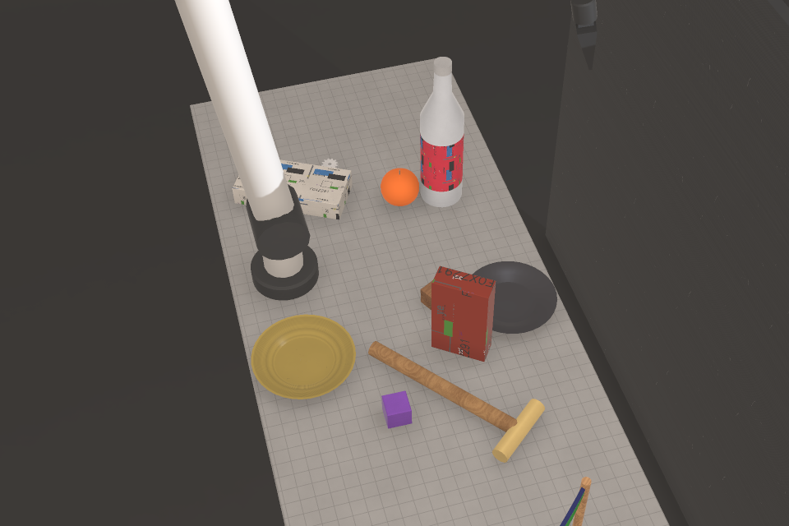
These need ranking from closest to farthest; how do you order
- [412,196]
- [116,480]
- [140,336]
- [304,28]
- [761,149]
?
1. [761,149]
2. [412,196]
3. [116,480]
4. [140,336]
5. [304,28]

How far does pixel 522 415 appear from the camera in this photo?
66.16 inches

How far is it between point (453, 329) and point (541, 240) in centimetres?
111.9

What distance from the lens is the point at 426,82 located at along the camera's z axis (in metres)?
2.238

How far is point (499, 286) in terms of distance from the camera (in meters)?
1.876

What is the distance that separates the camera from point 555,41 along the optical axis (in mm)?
3347

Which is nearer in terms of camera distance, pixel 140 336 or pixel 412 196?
pixel 412 196

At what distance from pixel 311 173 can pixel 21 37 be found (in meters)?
1.806

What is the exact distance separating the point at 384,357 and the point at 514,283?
275mm

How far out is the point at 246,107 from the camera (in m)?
1.573

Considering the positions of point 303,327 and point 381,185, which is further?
point 381,185

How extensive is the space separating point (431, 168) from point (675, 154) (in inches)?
17.11

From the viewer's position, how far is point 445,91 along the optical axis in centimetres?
183.2

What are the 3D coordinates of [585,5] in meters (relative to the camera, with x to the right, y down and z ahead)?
(0.272, -0.367, 1.576)

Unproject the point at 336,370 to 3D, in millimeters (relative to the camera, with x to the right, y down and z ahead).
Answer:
(-92, 171, 1763)

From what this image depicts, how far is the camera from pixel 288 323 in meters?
1.820

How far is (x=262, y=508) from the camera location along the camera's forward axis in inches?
91.86
